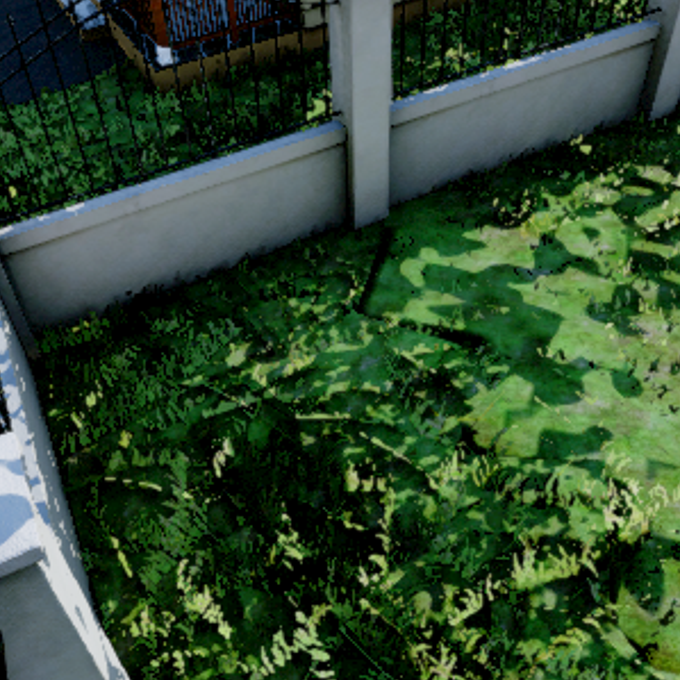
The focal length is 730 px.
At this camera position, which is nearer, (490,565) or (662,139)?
(490,565)

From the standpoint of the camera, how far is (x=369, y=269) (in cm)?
626

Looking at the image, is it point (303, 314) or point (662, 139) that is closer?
point (303, 314)

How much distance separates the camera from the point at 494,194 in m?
6.92

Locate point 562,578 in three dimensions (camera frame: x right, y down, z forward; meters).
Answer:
(1.20, 1.30, 4.43)

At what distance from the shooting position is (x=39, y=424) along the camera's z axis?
481 centimetres

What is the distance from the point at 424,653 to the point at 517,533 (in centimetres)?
97

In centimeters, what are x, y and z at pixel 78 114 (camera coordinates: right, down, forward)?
(-325, -280, 844)

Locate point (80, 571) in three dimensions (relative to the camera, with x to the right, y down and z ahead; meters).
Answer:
(-1.52, 1.33, 4.22)

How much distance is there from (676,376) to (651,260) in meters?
1.24

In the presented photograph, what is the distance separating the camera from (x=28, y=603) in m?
2.18

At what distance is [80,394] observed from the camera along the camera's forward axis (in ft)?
17.1

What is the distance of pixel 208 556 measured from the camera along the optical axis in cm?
453

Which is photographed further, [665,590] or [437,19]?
[437,19]

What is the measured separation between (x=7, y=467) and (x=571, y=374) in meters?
4.18

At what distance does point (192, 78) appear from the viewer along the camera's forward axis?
859 centimetres

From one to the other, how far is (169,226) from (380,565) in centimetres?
303

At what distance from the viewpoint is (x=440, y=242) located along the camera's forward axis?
21.1 feet

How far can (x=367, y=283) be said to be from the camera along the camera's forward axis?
242 inches

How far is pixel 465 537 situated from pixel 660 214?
3590 millimetres

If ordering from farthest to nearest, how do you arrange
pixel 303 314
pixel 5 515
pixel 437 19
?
pixel 437 19 > pixel 303 314 > pixel 5 515

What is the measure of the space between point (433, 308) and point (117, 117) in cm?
475

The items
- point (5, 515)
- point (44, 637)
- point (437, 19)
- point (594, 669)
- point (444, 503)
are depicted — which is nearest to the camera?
point (5, 515)
